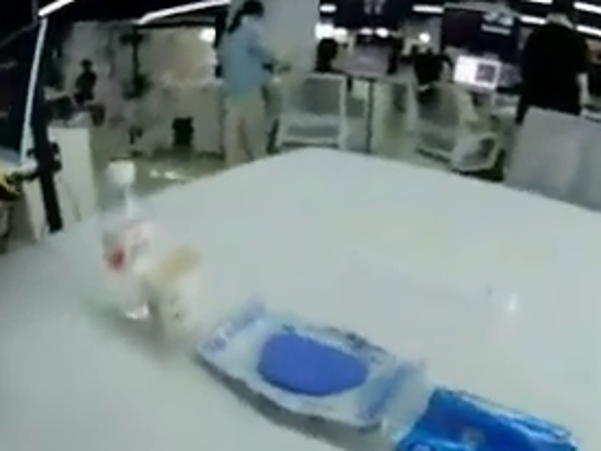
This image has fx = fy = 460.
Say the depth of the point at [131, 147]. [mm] approximately 4855 mm
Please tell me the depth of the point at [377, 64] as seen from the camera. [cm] approximately 360.7 cm
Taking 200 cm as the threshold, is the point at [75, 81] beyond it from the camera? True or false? true
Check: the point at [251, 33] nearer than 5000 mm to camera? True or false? true
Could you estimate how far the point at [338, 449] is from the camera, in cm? approximately 33.0 cm
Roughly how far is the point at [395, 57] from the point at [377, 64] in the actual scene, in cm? approximately 15.2 cm
